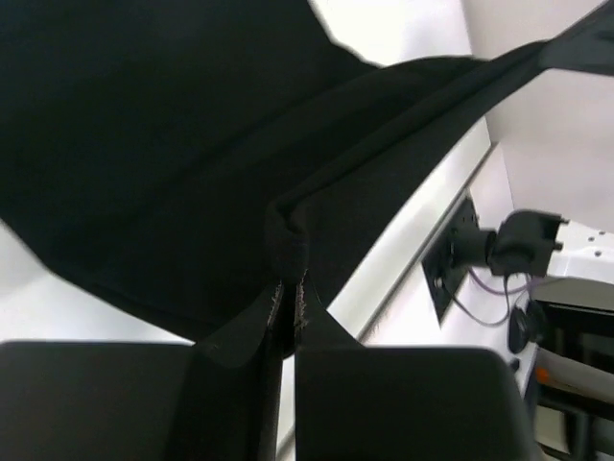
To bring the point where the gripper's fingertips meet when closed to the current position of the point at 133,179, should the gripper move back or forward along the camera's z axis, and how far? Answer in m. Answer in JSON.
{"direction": "forward", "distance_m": 0.103}

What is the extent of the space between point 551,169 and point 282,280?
0.783 m

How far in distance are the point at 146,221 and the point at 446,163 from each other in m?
0.492

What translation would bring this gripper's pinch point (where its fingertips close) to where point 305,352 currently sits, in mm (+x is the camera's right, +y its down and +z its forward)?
(6, -5, -114)

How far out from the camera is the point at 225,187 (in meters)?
0.286

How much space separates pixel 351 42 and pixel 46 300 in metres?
0.384

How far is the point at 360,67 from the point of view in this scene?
16.63 inches

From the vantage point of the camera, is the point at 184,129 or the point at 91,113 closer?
the point at 91,113

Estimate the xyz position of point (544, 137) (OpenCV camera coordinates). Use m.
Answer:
(0.448, -0.181, 0.703)

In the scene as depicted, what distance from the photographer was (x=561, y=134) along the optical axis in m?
0.683

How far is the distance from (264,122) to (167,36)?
0.096 meters

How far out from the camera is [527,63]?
271 millimetres

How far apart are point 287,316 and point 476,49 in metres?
0.740

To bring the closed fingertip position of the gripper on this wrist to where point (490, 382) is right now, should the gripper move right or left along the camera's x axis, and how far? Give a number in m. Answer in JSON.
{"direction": "right", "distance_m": 0.022}

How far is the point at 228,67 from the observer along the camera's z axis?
302mm

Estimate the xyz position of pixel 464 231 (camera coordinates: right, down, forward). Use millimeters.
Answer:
(246, -3, 586)

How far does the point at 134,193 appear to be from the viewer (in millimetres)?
253

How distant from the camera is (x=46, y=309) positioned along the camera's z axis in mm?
226

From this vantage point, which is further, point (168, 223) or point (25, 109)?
point (168, 223)

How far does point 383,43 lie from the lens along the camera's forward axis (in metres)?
0.468

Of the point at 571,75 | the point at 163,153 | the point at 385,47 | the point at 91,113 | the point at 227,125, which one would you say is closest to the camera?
the point at 91,113

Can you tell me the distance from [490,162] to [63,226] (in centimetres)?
71.7

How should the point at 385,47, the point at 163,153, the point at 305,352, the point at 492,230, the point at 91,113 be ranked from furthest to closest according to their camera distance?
the point at 492,230
the point at 385,47
the point at 163,153
the point at 91,113
the point at 305,352

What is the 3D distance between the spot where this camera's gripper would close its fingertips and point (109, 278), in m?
0.150

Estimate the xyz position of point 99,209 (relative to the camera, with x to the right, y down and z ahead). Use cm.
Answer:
(-13.3, -1.5, 23.9)

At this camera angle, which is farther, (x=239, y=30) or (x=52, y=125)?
(x=239, y=30)

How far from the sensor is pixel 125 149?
0.816 ft
